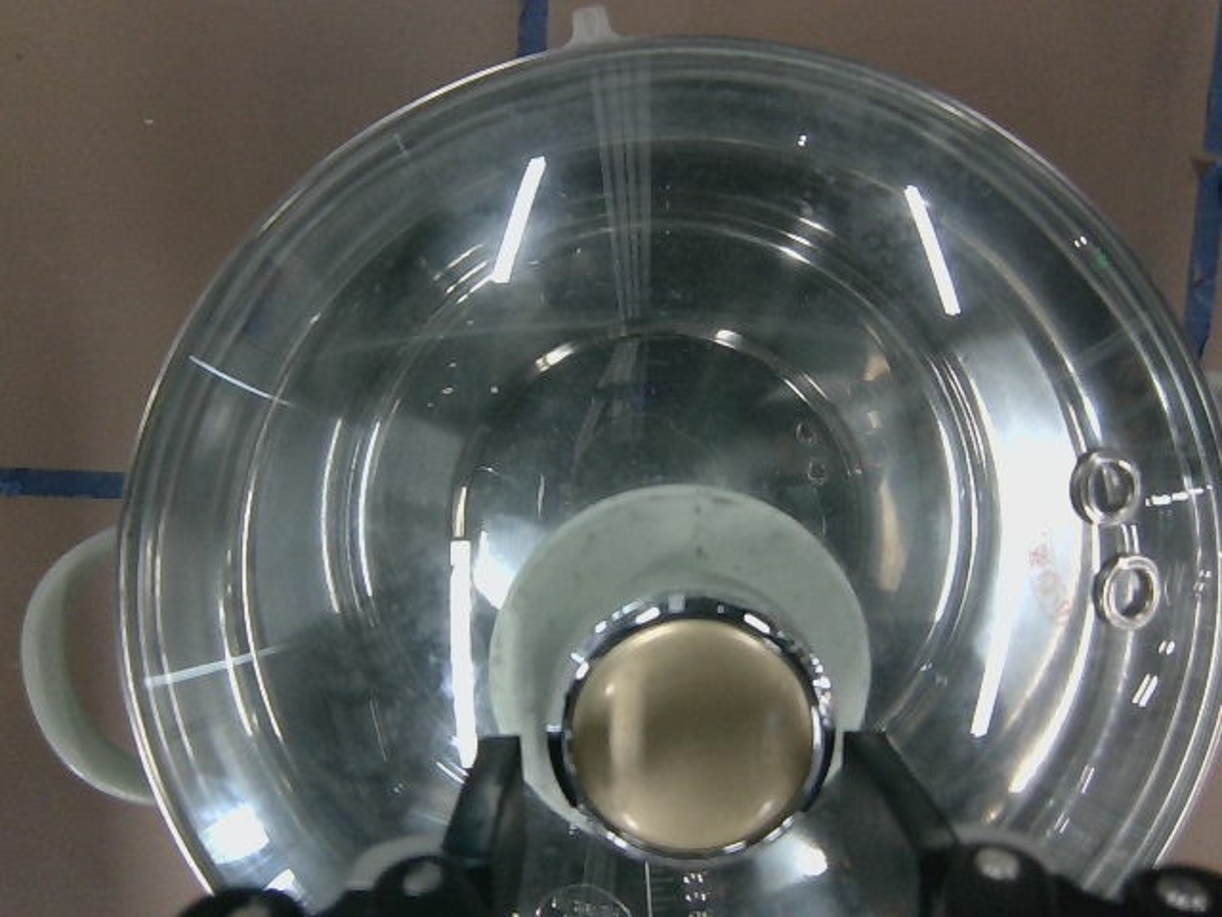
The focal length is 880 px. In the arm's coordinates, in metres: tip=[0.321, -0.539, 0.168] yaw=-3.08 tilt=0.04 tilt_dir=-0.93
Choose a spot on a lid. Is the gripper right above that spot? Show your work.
Lid: at (638, 329)
Where the gripper would land: (682, 784)
Error right in the picture ≈ -0.006 m
Error up in the picture ≈ 0.092 m
Picture right, in the arm's axes = (cos(yaw), sin(yaw)) = (cos(-3.08), sin(-3.08)) = (-0.998, -0.062)
Picture up, in the arm's axes = (-sin(yaw), cos(yaw)) = (0.062, -0.998)
Move = error right × picture right + error up × picture up = -0.006 × (-0.998, -0.062) + 0.092 × (0.062, -0.998) = (0.012, -0.091) m
Goal = tip + move = (0.321, -0.539) + (0.012, -0.091) = (0.333, -0.630) m
Length of the move = √(0.012² + (-0.091)²) = 0.092 m
Lined up (within 0.02 m)? 0.092 ≥ 0.02, so no
